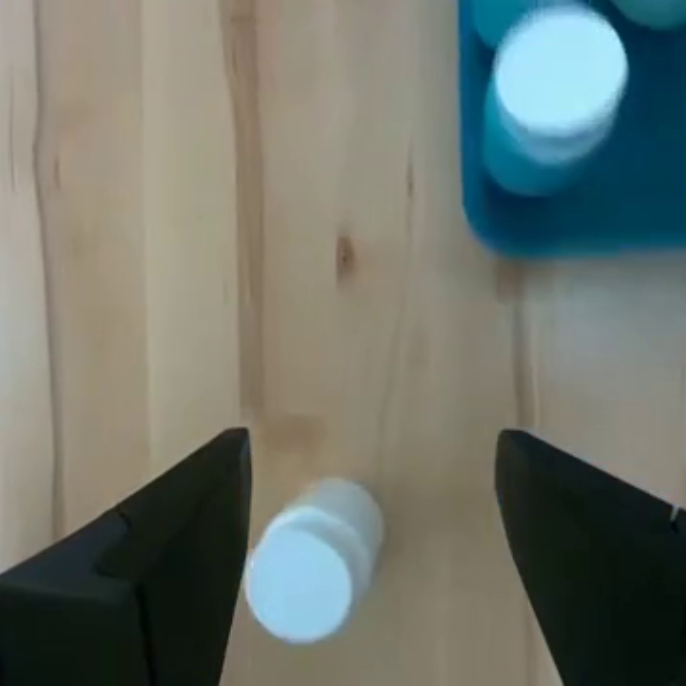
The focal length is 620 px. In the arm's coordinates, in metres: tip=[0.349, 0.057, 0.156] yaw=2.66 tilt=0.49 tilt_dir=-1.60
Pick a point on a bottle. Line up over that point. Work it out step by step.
Bottle: at (557, 84)
Spot straight below the gripper: (431, 422)
Offset right in the picture ≈ 0.048 m
Offset up in the picture ≈ 0.115 m
Picture right, in the arm's axes = (cos(yaw), sin(yaw)) = (cos(2.66), sin(2.66)) = (-0.886, 0.463)
Picture up, in the arm's axes = (-sin(yaw), cos(yaw)) = (-0.463, -0.886)
Move = offset right × picture right + offset up × picture up = 0.048 × (-0.886, 0.463) + 0.115 × (-0.463, -0.886) = (-0.096, -0.080) m
Goal = tip + move = (0.349, 0.057) + (-0.096, -0.080) = (0.253, -0.023) m
Length of the move = √((-0.096)² + (-0.080)²) = 0.125 m
Already lined up (within 0.02 m)? 0.125 ≥ 0.02, so no
